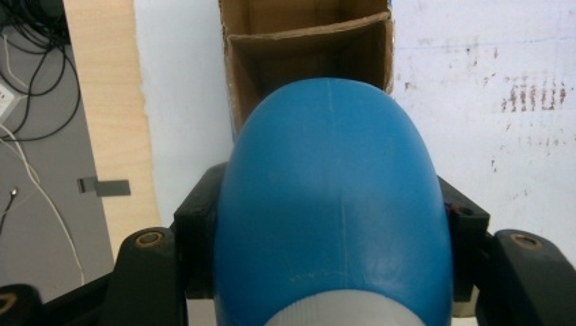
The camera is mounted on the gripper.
How far off is the spot at (237, 213) from whoever took this picture? Say it as you would aloud.
Answer: Seven centimetres.
How far off is the spot at (496, 46) from whoever took this picture? Say it as you would aloud.
Answer: Thirty-three centimetres.
How far off is the spot at (122, 83) from whoever took this picture? Say it as you would aloud.
Answer: Thirty-six centimetres.
How far off is the spot at (514, 224) from whoever took this picture? Say it as you would aloud.
Answer: Thirty-eight centimetres.
How far off is the spot at (93, 201) from whoever took this picture? Say it as you would aloud.
Answer: One hundred ten centimetres.
